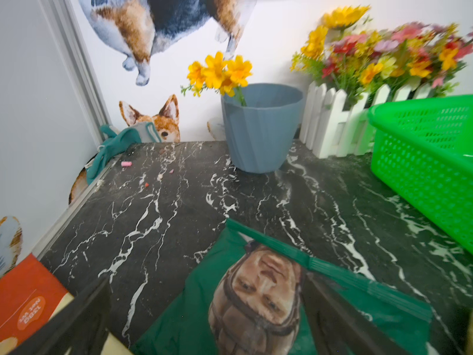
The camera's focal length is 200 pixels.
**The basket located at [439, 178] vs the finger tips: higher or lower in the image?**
Higher

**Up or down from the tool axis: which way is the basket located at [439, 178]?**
Down

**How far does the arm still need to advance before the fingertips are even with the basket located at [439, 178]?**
14.3 centimeters

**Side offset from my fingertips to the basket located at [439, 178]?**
Right 26.9 centimeters

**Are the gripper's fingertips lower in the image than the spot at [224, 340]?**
No

